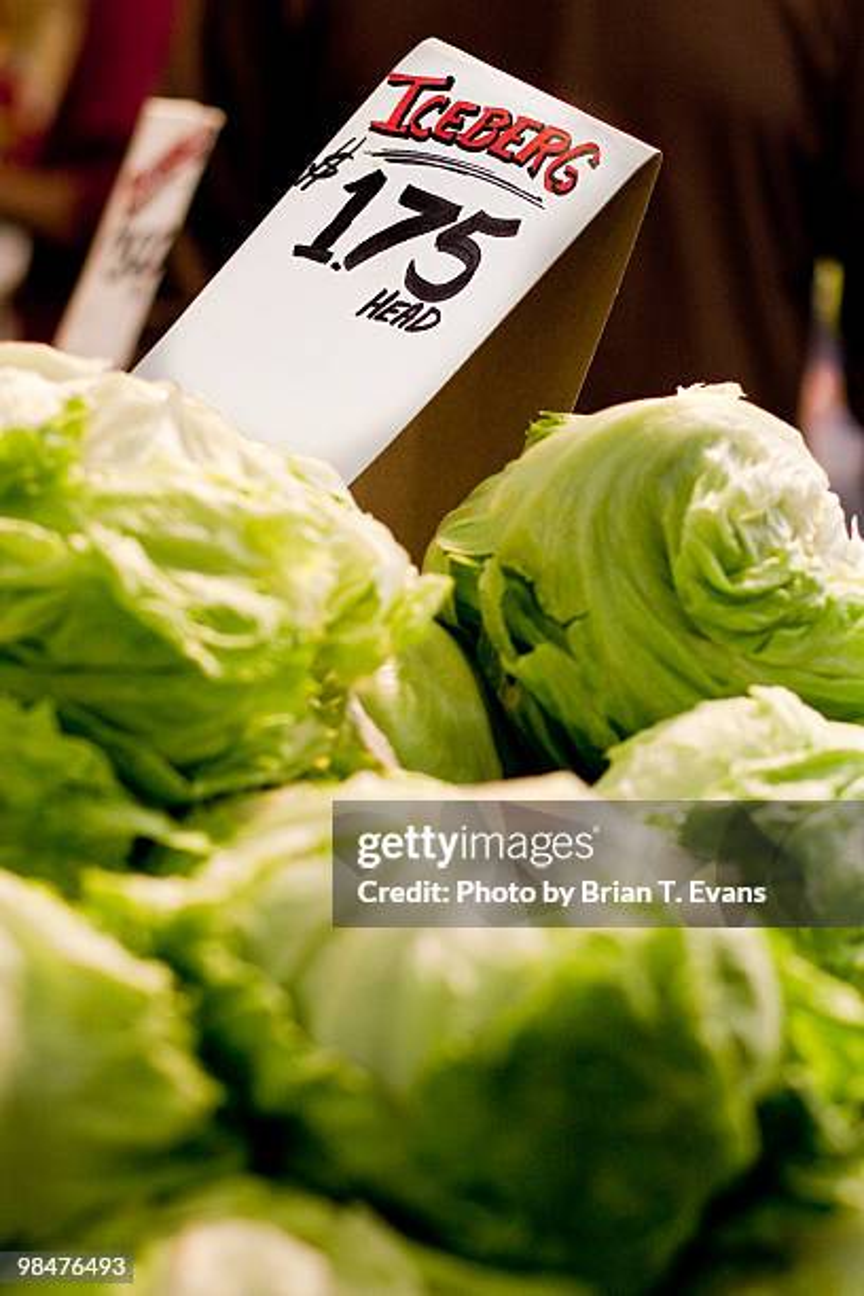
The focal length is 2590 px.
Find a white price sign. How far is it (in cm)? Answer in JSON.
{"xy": [411, 265], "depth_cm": 103.4}
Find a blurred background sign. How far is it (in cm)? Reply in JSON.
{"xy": [138, 229], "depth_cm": 106.2}
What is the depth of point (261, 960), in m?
0.703
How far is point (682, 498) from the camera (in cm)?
89.5
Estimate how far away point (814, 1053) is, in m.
0.717
